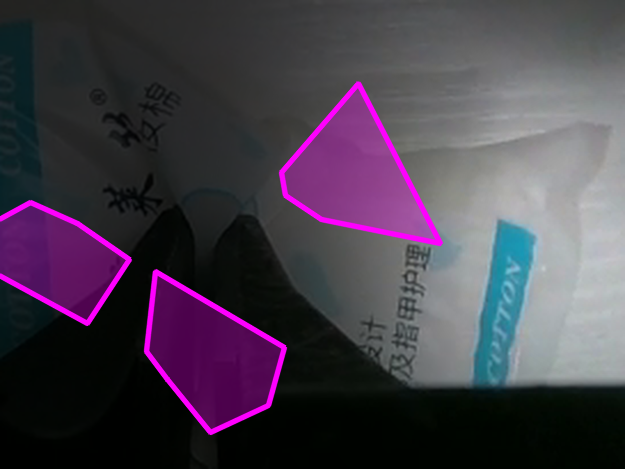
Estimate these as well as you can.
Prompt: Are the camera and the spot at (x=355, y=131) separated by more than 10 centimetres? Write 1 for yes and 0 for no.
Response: 1

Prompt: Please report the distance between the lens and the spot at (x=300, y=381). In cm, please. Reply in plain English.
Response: It's roughly 8.0 centimetres from the lens.

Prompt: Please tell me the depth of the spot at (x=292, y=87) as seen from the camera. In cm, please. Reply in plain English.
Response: Maybe 18.4 centimetres.

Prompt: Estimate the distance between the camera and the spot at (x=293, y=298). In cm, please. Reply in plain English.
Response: It's roughly 10.4 centimetres from the lens.

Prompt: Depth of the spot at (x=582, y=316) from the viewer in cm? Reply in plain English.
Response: The depth is 19.4 centimetres.

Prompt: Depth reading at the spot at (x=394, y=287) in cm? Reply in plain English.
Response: I'd say 14.9 centimetres.

